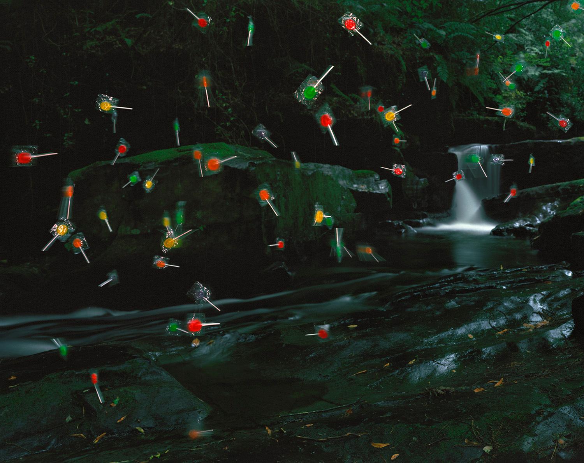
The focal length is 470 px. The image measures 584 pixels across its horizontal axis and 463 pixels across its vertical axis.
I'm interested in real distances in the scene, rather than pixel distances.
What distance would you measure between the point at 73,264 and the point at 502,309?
17.3 feet

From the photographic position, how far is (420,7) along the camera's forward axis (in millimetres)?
11430

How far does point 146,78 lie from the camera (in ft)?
27.6

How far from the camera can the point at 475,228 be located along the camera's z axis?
10.8 m

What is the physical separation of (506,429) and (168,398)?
189 cm

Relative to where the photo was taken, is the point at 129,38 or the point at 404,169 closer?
the point at 129,38

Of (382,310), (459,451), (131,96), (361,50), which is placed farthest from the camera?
(361,50)

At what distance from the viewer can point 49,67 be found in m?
8.12

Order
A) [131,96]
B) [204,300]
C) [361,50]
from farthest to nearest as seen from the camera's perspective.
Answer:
[361,50] → [131,96] → [204,300]

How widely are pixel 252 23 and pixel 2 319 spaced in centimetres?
688

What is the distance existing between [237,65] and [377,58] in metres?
3.26

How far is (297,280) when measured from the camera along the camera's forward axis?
255 inches

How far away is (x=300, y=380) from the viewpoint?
10.9ft

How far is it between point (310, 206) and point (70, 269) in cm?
352

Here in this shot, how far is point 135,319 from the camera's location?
5.43 metres

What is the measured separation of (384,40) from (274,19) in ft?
9.22

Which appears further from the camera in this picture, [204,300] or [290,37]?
[290,37]

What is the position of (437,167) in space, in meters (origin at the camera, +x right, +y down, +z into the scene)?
(3.67, -1.63, 11.85)

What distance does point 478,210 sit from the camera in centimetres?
1137

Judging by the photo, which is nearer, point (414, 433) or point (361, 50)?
point (414, 433)

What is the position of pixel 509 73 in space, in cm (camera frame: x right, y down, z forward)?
(624, -455, 1346)

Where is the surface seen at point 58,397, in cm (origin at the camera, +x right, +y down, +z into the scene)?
(-142, 101, 284)

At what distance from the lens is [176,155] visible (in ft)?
21.6
